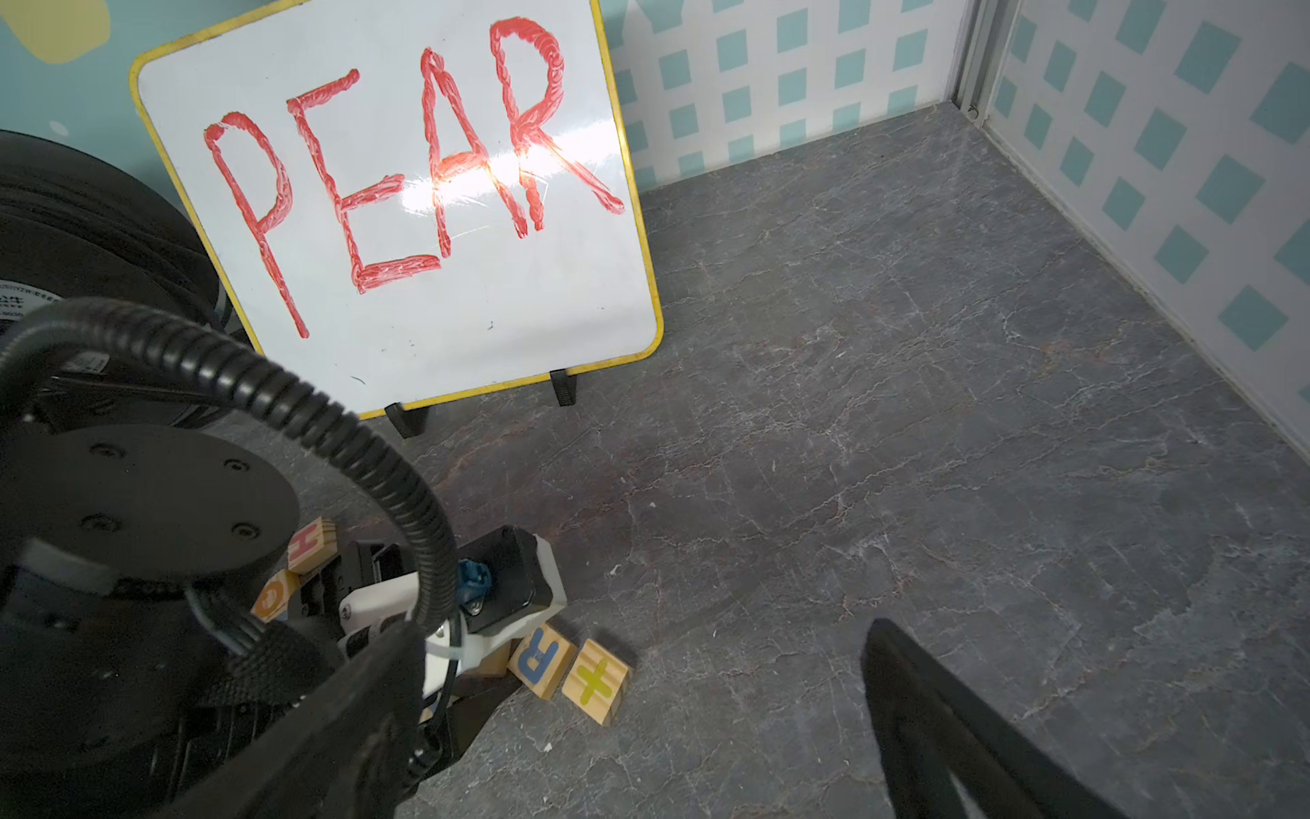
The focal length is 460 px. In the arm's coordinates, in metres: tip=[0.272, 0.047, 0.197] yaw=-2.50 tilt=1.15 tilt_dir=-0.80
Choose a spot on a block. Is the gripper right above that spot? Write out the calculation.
Block: pixel (598, 678)
Where the gripper would land: (742, 736)
Gap right in the image ≈ -0.076 m
Gap up in the image ≈ 0.025 m
Image right, in the arm's axes = (cos(yaw), sin(yaw)) = (cos(-2.50), sin(-2.50)) = (-0.801, -0.598)
Image up, in the arm's axes = (-sin(yaw), cos(yaw)) = (0.598, -0.801)
Move = gap right × image right + gap up × image up = -0.076 × (-0.801, -0.598) + 0.025 × (0.598, -0.801) = (0.076, 0.025) m
Target = tip + move = (0.272, 0.047) + (0.076, 0.025) = (0.348, 0.072) m
Distance to move = √(0.076² + 0.025²) = 0.080 m
Lined up (within 0.02 m)? 0.080 ≥ 0.02, so no
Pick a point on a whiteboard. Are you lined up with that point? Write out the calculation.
Whiteboard: pixel (307, 97)
Where the gripper would land: (742, 736)
Gap right in the image ≈ -0.247 m
Gap up in the image ≈ 0.341 m
Image right, in the arm's axes = (cos(yaw), sin(yaw)) = (cos(-2.50), sin(-2.50)) = (-0.801, -0.598)
Image up, in the arm's axes = (-sin(yaw), cos(yaw)) = (0.598, -0.801)
Move = gap right × image right + gap up × image up = -0.247 × (-0.801, -0.598) + 0.341 × (0.598, -0.801) = (0.402, -0.125) m
Target = tip + move = (0.272, 0.047) + (0.402, -0.125) = (0.674, -0.078) m
Distance to move = √(0.402² + (-0.125)²) = 0.421 m
Lined up (within 0.02 m)? 0.421 ≥ 0.02, so no
